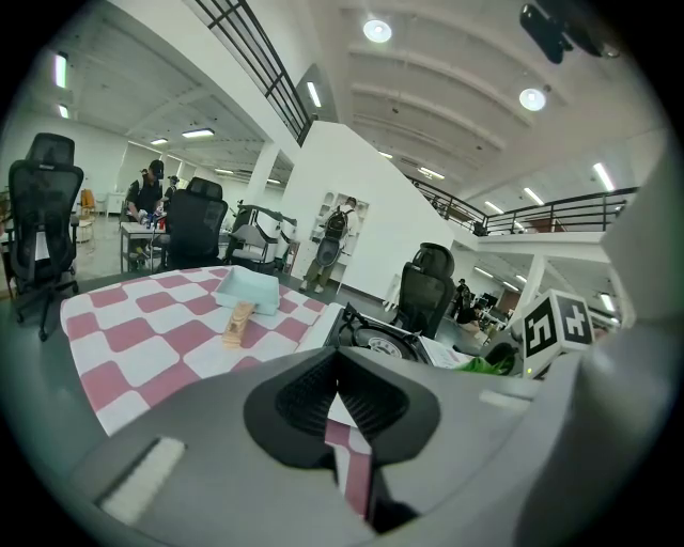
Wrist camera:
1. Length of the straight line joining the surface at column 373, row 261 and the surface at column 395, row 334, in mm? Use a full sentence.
The direct distance between the surface at column 373, row 261 and the surface at column 395, row 334 works out to 3040 mm.
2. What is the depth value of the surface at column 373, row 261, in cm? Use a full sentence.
In camera coordinates, the surface at column 373, row 261 has a depth of 327.9 cm.
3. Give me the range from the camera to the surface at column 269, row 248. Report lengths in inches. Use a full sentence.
The camera is separated from the surface at column 269, row 248 by 97.7 in.
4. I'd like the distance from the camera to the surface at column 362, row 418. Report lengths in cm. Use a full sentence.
The distance from the camera to the surface at column 362, row 418 is 6.9 cm.
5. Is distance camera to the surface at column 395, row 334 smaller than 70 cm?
yep
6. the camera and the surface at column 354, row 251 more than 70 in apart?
yep
